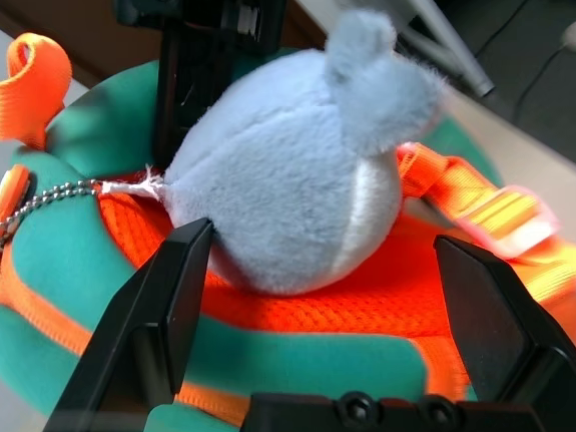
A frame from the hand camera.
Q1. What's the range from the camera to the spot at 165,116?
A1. approximately 16 cm

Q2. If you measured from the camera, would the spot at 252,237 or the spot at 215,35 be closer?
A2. the spot at 252,237

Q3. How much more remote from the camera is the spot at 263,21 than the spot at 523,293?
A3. approximately 7 cm

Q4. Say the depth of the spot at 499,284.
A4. approximately 9 cm

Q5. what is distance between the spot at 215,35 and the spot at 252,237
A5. approximately 8 cm

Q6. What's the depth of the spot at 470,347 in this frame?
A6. approximately 10 cm

